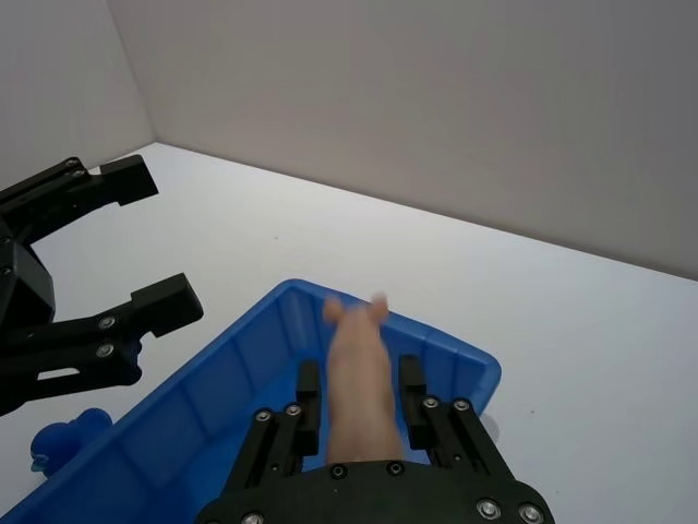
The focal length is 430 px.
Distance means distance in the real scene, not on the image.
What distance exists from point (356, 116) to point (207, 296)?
0.932 feet

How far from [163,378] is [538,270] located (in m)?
0.376

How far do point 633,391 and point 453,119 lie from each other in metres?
0.311

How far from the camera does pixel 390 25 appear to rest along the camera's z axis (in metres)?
0.453

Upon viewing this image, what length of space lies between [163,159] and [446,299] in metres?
0.587

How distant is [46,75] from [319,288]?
0.624 meters

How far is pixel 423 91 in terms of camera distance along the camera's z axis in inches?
18.58

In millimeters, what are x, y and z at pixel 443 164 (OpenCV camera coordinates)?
(114, -116, 508)

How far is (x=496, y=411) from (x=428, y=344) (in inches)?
3.40

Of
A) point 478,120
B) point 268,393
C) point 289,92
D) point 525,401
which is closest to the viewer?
point 525,401

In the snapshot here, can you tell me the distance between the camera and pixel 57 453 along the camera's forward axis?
0.936 ft

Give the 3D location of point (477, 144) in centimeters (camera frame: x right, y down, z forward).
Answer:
(14.3, -12.9, 47.0)

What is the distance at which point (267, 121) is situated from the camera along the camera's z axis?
0.635 m

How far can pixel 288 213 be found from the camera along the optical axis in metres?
0.575

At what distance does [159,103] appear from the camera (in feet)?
2.519

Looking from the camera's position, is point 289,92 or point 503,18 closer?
point 503,18

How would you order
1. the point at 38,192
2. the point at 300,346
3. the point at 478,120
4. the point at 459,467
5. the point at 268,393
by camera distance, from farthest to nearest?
the point at 478,120 > the point at 300,346 > the point at 268,393 > the point at 38,192 > the point at 459,467

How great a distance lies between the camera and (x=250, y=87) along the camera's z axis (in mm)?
617

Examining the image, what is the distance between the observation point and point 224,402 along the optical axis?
1.030ft

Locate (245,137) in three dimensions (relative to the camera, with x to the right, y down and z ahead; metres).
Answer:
(-0.161, -0.200, 0.683)

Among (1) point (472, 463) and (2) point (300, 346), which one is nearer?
(1) point (472, 463)

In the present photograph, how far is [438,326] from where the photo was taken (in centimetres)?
39.2

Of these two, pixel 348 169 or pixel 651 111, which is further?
pixel 348 169
